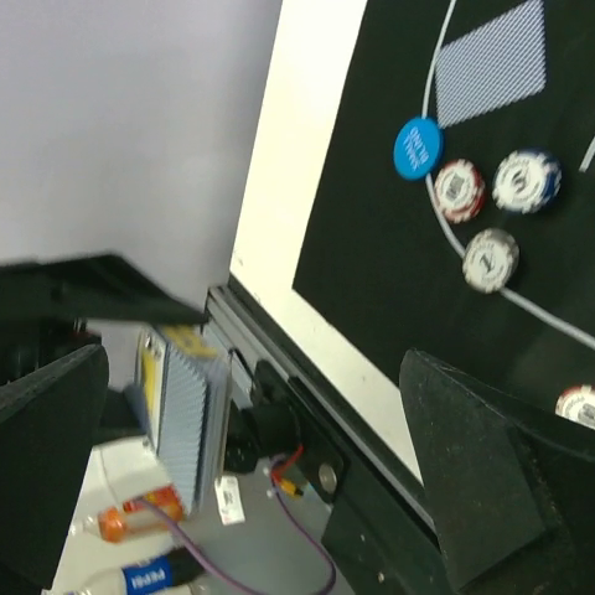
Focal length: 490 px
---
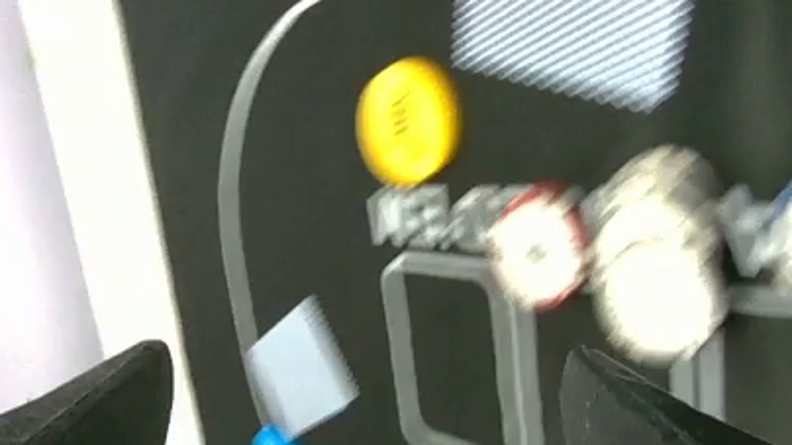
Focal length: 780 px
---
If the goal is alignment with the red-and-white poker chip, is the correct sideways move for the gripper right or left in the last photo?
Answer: right
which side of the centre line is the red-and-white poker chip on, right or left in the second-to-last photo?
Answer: right
